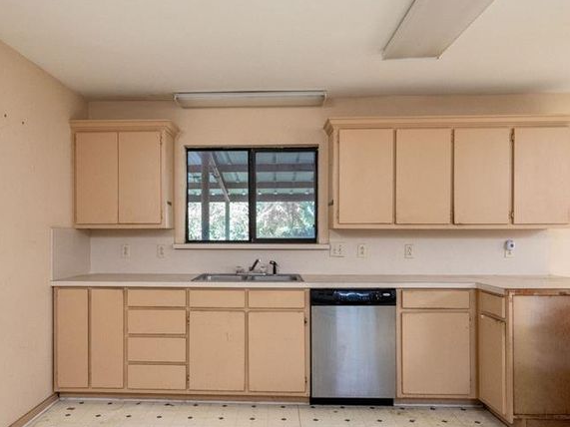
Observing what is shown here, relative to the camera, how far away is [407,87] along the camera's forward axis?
3371 millimetres

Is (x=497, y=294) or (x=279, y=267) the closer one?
(x=497, y=294)

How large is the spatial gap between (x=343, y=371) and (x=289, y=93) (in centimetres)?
217

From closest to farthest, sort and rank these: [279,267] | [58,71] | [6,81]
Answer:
[6,81] → [58,71] → [279,267]

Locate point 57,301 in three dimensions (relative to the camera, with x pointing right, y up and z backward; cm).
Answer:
(-171, -66, -286)

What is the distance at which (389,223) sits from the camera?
326 cm

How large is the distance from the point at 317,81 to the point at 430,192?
123 cm

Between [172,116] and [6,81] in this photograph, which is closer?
[6,81]

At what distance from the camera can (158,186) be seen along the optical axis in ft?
10.5

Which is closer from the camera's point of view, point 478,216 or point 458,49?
point 458,49

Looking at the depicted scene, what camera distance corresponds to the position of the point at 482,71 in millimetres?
3079

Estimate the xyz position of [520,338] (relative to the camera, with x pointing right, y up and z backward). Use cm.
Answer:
(149, -80, -265)

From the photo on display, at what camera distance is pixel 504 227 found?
3283mm

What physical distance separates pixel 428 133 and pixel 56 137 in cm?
288

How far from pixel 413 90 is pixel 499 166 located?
2.95 feet

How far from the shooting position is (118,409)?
9.02ft

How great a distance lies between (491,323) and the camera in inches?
111

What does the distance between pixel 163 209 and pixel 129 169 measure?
0.42 metres

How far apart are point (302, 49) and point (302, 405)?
248 cm

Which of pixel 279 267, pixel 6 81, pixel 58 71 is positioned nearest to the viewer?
pixel 6 81

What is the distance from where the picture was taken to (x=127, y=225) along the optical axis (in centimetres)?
321

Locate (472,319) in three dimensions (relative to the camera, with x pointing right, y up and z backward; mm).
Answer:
(1340, -772, -2980)

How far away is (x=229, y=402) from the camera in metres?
2.94
